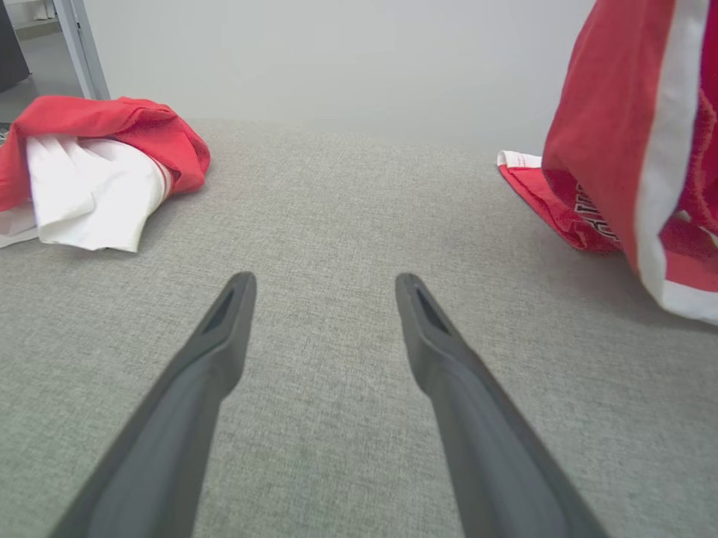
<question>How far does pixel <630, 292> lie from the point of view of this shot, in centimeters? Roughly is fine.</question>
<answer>22cm</answer>
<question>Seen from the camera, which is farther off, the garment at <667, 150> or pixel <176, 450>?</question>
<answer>The garment at <667, 150></answer>
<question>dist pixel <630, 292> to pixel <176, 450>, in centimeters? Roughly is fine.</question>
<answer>25cm</answer>
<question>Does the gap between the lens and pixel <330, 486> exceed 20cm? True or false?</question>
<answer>False</answer>
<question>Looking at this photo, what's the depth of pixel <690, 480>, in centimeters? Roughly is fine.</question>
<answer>15cm</answer>
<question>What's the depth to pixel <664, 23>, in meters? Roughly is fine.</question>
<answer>0.14m</answer>
